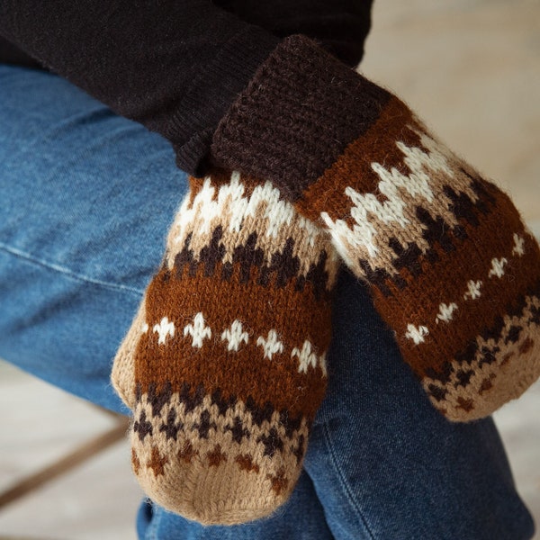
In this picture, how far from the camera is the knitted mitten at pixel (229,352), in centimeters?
54.9 cm
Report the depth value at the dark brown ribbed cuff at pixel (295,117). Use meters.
0.549 m
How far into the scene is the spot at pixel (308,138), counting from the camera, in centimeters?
54.6 cm
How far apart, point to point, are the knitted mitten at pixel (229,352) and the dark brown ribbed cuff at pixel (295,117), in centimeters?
14.1 cm
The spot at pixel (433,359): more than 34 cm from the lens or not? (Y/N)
Y
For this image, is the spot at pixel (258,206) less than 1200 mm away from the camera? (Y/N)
Y
